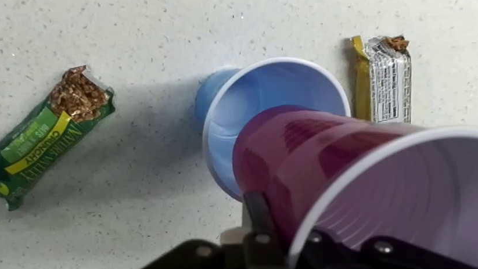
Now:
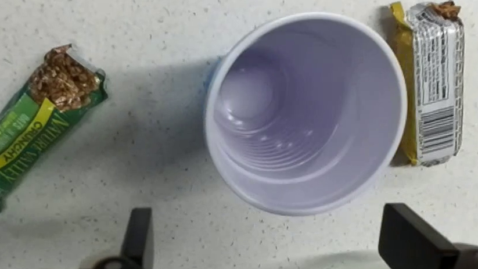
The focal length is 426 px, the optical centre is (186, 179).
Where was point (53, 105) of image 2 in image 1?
[70, 117]
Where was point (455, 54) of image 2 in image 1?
[403, 80]
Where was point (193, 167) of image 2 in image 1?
[185, 171]
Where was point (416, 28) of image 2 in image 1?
[372, 59]
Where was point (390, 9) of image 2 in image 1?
[352, 41]
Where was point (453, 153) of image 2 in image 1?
hidden
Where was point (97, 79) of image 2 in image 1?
[107, 96]
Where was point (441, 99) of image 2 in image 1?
[392, 117]
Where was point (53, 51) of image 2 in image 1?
[70, 71]
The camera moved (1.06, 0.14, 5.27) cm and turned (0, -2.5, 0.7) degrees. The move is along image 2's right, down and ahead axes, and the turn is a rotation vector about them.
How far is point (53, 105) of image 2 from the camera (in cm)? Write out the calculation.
Match in image 1: (70, 117)
Lens distortion: small
With the camera's turn undone = (70, 117) rotated by (0, 2.5, -0.7) degrees = (89, 119)
Disparity in x = 89 − 53 = 36 px
Pixels from centre = 89 − 186 = -97 px
Depth = (focal length × move right − pixels from centre × move ahead) / disparity = (426 × 1.06 − (-97) × 5.27) / 36 = (451.56 − (-511.19)) / 36 = 962.75 / 36 = 26.7 cm
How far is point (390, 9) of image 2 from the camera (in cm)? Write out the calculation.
Match in image 1: (352, 41)
Lens distortion: small
With the camera's turn undone = (352, 41) rotated by (0, 2.5, -0.7) degrees = (372, 36)
Disparity in y = 36 − 9 = 27 px
Pixels from centre = 36 − 179 = -143 px
Depth = (focal length × move down − pixels from centre × move ahead) / disparity = (426 × 0.14 − (-143) × 5.27) / 27 = (59.64 − (-753.61)) / 27 = 813.25 / 27 = 30.1 cm
